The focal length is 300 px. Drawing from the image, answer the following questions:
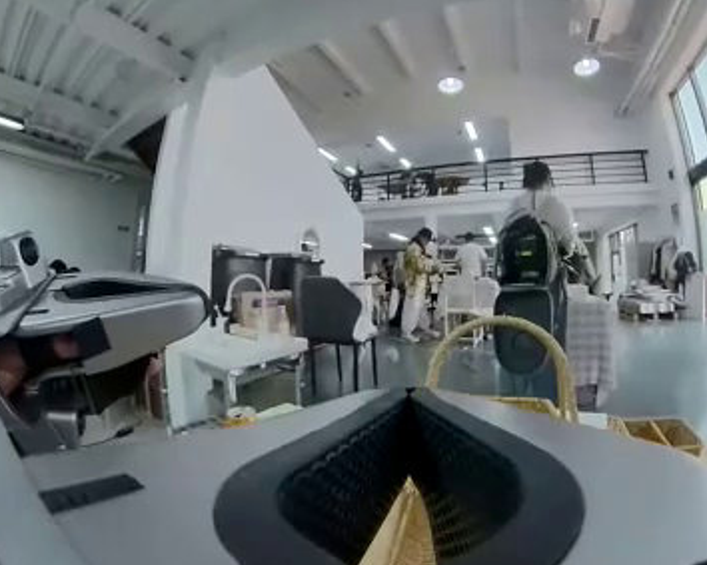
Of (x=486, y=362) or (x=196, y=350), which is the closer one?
(x=196, y=350)

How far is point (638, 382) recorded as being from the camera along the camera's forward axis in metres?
1.683

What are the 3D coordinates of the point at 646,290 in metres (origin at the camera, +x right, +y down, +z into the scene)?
(4.439, 0.278, 3.364)

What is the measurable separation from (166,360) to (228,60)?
2.045m

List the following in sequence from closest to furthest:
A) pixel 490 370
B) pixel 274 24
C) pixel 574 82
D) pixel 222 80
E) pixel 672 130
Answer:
pixel 274 24 → pixel 222 80 → pixel 490 370 → pixel 672 130 → pixel 574 82

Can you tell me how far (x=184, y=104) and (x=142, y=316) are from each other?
310.9cm

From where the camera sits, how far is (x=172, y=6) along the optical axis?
4.854ft

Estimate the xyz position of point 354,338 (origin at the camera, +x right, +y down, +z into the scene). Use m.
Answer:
(0.002, 0.341, 1.866)

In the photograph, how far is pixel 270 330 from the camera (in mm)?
1713

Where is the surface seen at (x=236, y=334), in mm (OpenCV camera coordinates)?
(-668, 301, 1743)

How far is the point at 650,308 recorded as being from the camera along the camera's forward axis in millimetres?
3220

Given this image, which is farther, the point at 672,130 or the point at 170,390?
the point at 672,130

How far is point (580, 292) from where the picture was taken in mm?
1605

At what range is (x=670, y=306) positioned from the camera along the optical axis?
3032 mm

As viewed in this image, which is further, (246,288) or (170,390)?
(246,288)

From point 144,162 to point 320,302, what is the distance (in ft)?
12.103

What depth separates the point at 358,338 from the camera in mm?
1900

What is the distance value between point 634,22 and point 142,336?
583.6cm

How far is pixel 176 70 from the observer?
1.986 metres

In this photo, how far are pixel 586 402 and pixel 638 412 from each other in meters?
0.365

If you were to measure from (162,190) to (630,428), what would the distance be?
120.98 inches

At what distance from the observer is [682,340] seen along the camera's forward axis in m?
2.226

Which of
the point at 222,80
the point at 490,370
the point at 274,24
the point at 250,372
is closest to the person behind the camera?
the point at 250,372
